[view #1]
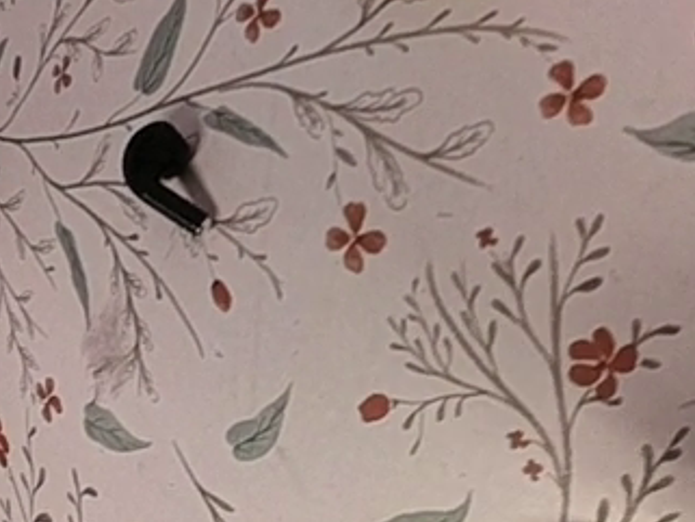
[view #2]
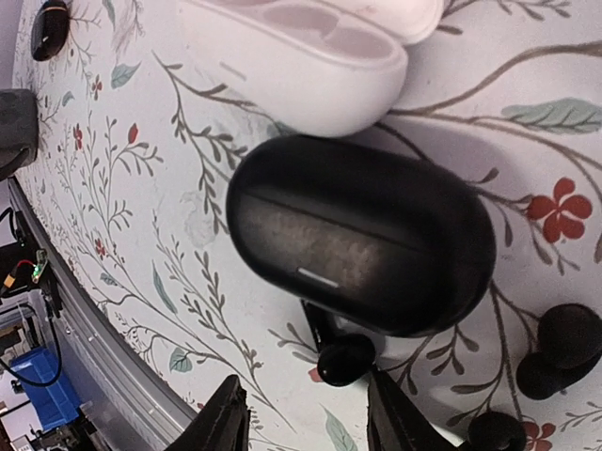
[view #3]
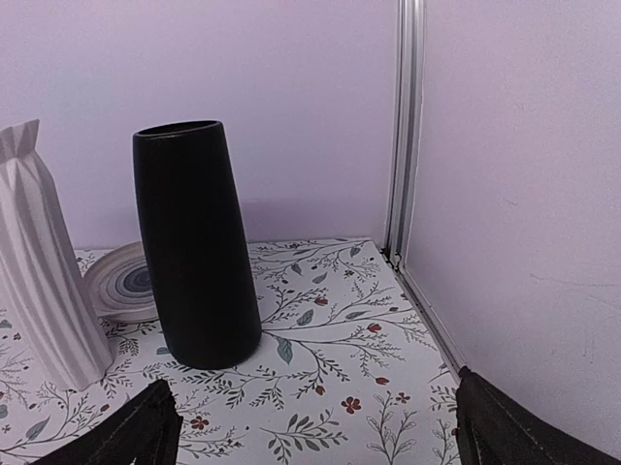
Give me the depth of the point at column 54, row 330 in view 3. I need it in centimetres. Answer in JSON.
{"value_cm": 20.7}
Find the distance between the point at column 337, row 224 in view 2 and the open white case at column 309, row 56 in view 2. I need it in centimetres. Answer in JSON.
{"value_cm": 3.2}
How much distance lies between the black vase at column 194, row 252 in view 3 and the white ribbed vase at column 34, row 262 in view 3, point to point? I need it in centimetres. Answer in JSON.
{"value_cm": 13.0}
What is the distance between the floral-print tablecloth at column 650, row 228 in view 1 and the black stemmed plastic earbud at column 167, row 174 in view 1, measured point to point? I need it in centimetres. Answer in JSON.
{"value_cm": 11.8}
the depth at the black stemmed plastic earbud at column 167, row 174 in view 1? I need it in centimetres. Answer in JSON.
{"value_cm": 18.4}
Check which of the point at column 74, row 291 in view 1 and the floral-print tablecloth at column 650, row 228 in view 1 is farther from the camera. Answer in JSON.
{"value": "point at column 74, row 291 in view 1"}
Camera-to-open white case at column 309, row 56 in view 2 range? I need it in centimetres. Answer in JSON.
{"value_cm": 5.4}
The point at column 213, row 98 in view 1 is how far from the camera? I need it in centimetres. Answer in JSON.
{"value_cm": 18.1}
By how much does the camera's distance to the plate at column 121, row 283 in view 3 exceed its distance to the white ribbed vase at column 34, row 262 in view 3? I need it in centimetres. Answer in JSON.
{"value_cm": 20.2}
